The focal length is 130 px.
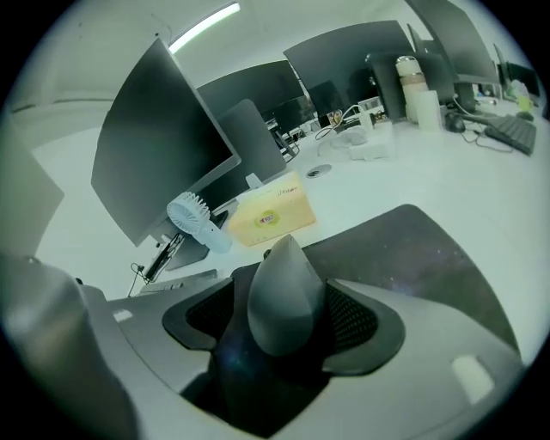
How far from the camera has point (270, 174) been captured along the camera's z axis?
1.296 feet

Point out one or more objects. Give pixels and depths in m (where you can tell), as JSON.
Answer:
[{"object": "small pale fan", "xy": [192, 219], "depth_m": 0.184}, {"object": "mouse", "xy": [283, 293]}, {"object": "yellow box", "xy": [270, 216], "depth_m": 0.167}]

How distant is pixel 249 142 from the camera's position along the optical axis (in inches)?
13.23

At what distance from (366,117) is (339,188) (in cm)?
23.5

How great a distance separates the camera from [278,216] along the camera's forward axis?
0.548 ft

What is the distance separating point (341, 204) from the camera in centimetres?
17.6

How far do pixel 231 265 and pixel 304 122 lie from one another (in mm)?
721

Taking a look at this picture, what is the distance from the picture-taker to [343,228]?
14.4 centimetres

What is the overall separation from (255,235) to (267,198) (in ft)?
0.194

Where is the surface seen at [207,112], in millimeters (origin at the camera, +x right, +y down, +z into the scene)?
(-104, -161, 151)

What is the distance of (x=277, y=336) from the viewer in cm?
5.9

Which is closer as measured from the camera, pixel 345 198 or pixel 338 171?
pixel 345 198

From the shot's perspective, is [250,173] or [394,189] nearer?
[394,189]

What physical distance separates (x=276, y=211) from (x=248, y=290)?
4.03 inches

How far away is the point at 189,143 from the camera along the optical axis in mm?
174

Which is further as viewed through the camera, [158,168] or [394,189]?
[158,168]

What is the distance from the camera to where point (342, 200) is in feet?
0.591

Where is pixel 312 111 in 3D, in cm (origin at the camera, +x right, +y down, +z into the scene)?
(19.6, -57.7, 57.5)
